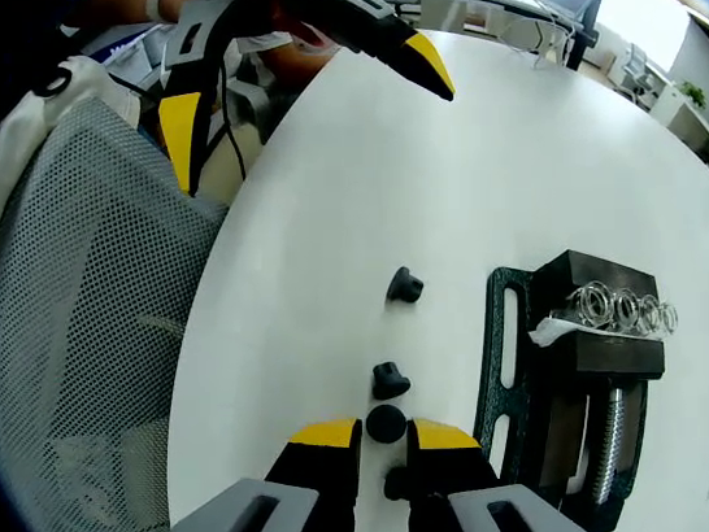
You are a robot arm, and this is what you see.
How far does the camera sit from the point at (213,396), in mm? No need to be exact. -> 136
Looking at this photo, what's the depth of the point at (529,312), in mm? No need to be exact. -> 131
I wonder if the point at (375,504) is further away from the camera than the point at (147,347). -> No
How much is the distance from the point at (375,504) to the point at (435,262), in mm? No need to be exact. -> 142
